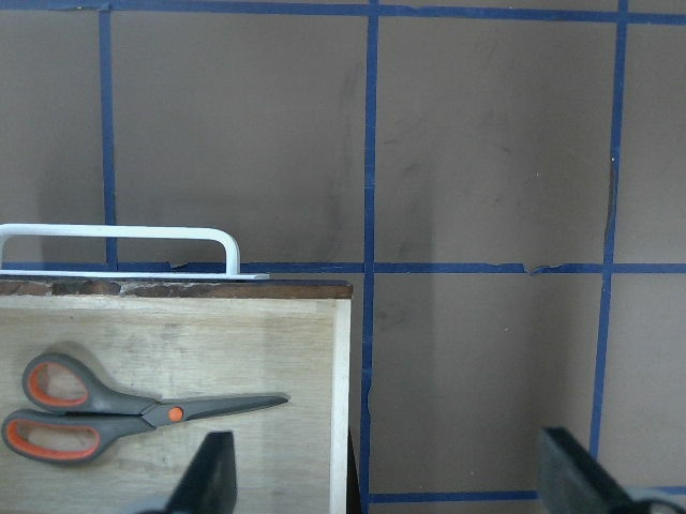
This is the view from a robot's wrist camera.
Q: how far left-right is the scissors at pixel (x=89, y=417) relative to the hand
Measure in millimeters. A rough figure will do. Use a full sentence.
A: With respect to the gripper tips, the lateral displacement of the scissors at pixel (x=89, y=417) is 198 mm to the left.
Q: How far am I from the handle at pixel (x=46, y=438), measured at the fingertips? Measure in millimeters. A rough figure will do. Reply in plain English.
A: Straight-line range from the fingertips to the handle at pixel (x=46, y=438): 315 mm.
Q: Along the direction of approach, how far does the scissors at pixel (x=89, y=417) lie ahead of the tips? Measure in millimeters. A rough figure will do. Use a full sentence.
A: The remaining forward travel before the fingers are even with the scissors at pixel (x=89, y=417) is 192 mm.
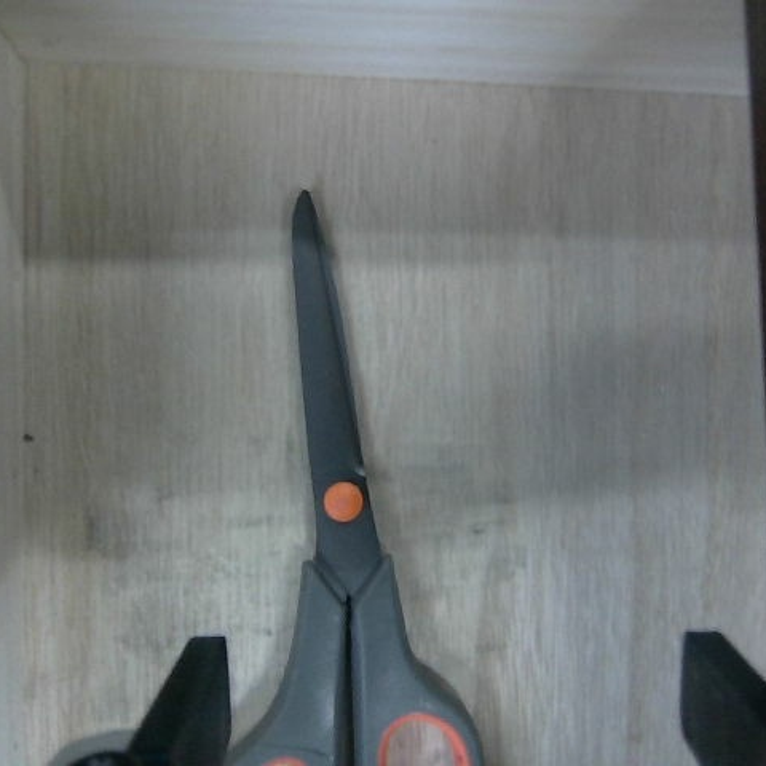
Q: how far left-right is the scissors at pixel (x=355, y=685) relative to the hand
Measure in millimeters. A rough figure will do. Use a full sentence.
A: With respect to the gripper tips, the lateral displacement of the scissors at pixel (x=355, y=685) is 22 mm to the left.
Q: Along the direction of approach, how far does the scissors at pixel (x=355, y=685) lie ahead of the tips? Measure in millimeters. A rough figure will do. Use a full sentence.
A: The remaining forward travel before the fingers are even with the scissors at pixel (x=355, y=685) is 24 mm.
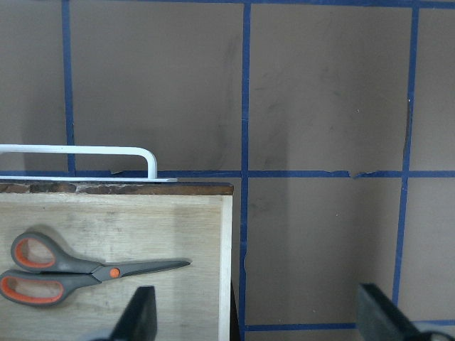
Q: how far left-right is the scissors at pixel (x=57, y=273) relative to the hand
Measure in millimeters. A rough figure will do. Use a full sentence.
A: With respect to the gripper tips, the lateral displacement of the scissors at pixel (x=57, y=273) is 197 mm to the left.
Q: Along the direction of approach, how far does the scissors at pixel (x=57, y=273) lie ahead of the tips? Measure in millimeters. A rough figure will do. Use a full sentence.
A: The remaining forward travel before the fingers are even with the scissors at pixel (x=57, y=273) is 189 mm.
